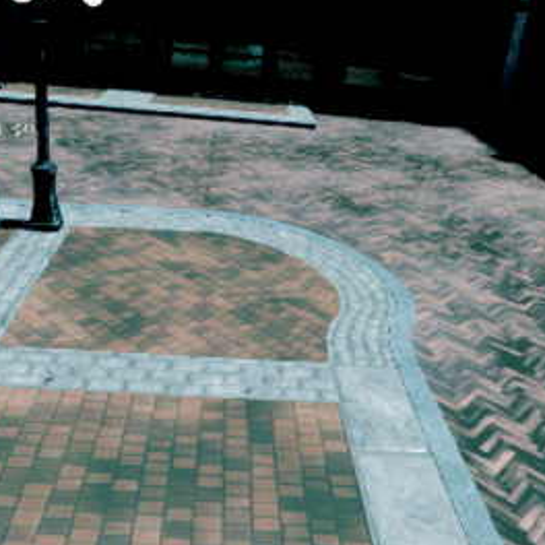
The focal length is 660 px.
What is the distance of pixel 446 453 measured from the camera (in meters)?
5.31

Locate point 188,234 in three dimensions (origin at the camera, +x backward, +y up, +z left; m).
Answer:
(-9.37, 0.56, 1.19)

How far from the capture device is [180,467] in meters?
4.92

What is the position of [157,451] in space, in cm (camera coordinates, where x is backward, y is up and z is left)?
(-506, -135, 87)

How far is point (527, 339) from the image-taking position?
7534 mm

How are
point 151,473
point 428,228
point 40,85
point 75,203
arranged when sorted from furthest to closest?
point 428,228
point 75,203
point 40,85
point 151,473

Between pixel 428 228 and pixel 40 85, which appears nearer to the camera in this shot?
pixel 40 85

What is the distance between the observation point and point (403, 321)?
7.38 metres

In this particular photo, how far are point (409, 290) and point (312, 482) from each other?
13.2ft

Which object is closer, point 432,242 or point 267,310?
point 267,310

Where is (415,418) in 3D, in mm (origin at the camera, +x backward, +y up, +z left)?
(-5719, -1242, -1233)

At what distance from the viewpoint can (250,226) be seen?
9.87 metres

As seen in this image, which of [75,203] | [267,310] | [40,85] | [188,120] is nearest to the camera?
[267,310]

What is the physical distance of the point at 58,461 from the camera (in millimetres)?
4855

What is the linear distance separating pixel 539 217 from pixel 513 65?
8.17 meters

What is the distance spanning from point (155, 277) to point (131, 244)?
3.44 ft

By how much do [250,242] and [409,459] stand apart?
473cm

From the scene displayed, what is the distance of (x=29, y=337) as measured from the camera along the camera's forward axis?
20.8 feet

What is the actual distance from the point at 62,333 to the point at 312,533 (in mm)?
3256

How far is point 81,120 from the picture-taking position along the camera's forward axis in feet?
49.8

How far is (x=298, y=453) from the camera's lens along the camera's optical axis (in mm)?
5188

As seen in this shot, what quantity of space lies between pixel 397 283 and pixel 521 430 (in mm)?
2872
